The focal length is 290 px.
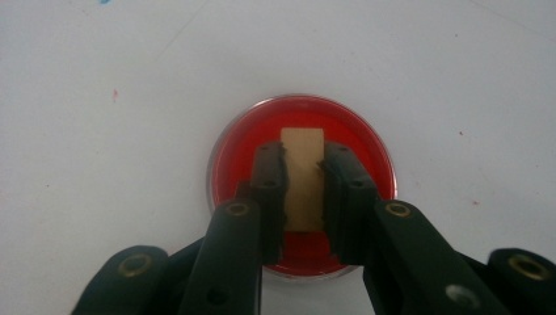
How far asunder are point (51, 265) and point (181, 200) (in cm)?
5.6

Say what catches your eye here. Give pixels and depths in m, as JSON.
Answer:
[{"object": "small tan block", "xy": [303, 172], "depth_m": 0.095}]

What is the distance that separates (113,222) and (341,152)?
0.100m

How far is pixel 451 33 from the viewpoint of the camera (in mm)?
165

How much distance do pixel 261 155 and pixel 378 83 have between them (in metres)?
0.092

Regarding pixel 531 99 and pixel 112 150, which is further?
pixel 531 99

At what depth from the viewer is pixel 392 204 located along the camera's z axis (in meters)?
0.073

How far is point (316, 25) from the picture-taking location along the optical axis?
15.9cm

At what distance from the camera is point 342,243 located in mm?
78

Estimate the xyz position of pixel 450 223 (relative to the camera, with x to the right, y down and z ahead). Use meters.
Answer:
(0.081, 0.031, 0.133)

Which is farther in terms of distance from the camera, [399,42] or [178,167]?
[399,42]

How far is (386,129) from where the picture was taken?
0.473ft

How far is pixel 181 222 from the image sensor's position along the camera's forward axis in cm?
12.4

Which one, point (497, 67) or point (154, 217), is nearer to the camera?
point (154, 217)

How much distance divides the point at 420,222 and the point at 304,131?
0.152 feet

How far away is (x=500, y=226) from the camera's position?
0.134 meters

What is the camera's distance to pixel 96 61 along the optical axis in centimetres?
14.3

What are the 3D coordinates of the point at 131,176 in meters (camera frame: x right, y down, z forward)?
(-0.066, 0.009, 0.128)
